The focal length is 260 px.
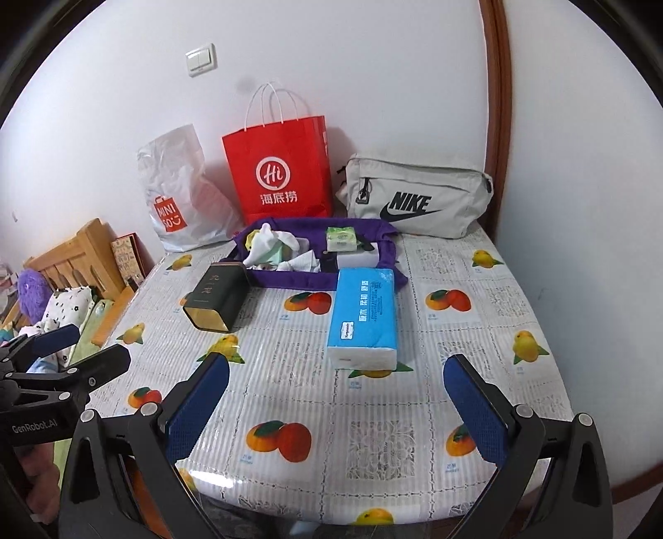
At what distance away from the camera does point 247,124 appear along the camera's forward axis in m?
0.569

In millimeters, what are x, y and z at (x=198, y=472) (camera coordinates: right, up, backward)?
(-178, -244, -223)

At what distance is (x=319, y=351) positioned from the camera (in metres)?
0.369

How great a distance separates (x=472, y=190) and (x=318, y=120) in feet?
1.279

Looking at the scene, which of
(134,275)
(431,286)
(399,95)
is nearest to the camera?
(431,286)

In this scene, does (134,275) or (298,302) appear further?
(134,275)

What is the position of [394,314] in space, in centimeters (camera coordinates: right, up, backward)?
(7.7, -4.3, -33.5)

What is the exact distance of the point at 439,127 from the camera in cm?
57.0

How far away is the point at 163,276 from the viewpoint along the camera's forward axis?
0.549m

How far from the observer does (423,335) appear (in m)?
0.369

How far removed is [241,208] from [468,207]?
59.3 centimetres

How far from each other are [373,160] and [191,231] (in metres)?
0.480

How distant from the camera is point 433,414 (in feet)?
0.891

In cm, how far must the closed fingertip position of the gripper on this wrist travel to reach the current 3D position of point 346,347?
18.0

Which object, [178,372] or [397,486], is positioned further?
[178,372]

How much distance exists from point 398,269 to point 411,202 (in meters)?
0.168

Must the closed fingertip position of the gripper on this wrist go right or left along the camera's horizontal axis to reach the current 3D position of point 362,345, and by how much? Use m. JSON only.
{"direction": "right", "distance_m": 0.030}

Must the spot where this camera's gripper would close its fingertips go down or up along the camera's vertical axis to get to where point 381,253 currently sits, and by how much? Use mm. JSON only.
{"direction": "up", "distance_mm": 90}

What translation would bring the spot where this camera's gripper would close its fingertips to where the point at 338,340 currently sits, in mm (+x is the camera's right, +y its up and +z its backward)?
(1, -36, -182)

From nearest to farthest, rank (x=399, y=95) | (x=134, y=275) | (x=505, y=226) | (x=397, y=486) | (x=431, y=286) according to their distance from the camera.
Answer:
1. (x=397, y=486)
2. (x=431, y=286)
3. (x=399, y=95)
4. (x=505, y=226)
5. (x=134, y=275)

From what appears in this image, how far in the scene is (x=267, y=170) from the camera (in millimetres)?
543

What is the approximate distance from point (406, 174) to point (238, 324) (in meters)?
0.472

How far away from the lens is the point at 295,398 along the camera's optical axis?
1.013 ft

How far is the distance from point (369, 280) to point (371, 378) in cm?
14.4

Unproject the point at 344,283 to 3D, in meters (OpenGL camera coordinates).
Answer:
(0.012, -0.002, -0.388)

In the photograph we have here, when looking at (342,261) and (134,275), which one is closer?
(342,261)

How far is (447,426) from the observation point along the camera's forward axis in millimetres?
255
